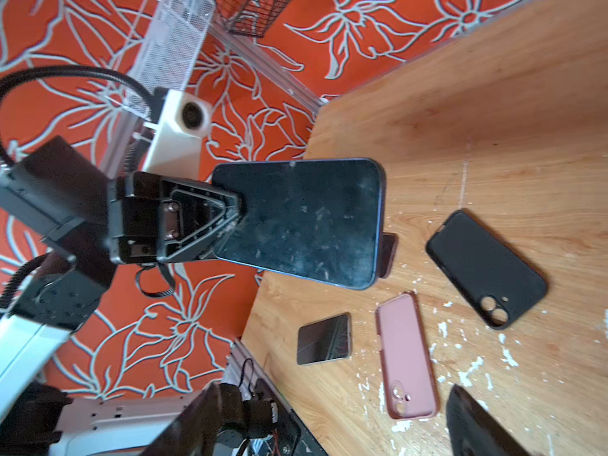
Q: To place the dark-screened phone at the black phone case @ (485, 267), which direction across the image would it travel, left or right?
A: right
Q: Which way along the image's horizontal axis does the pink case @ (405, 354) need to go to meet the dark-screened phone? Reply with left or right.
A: left
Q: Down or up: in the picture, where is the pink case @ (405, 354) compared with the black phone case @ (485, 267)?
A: down
